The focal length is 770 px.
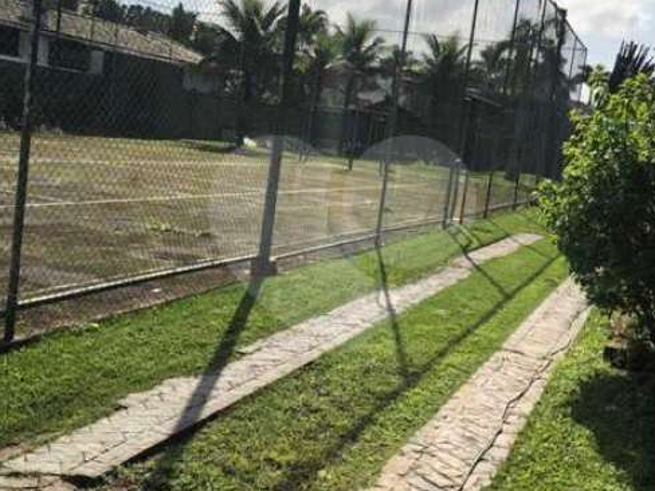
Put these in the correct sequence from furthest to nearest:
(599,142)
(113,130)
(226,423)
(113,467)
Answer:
(113,130) > (599,142) > (226,423) > (113,467)

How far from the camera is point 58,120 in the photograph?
9.63 m

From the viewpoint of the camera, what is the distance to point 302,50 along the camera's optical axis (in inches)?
340

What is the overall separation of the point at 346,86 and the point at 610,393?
26.0 feet

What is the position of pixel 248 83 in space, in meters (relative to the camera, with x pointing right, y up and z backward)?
(-0.73, 1.51, -7.27)

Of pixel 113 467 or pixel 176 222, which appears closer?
pixel 113 467

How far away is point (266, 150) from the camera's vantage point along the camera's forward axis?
26.6 feet

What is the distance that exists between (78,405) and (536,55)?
1505 centimetres

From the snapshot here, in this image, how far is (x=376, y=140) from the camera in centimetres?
1563

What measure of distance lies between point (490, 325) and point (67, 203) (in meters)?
6.67

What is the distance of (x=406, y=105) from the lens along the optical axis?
39.0 ft

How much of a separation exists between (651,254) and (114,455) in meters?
3.80

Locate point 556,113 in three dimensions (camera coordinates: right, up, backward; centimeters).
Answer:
(675, 390, -2273)

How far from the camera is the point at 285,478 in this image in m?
3.59

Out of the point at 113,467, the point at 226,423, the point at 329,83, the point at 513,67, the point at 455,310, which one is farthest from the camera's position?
the point at 513,67

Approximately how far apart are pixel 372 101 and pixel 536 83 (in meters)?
4.77

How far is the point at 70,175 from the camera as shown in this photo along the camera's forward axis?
14.6m

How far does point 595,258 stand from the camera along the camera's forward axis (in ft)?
18.5

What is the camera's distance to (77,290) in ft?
18.6

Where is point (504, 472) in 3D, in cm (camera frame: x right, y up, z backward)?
(90, -116, -393)

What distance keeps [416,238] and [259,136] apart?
4366 mm
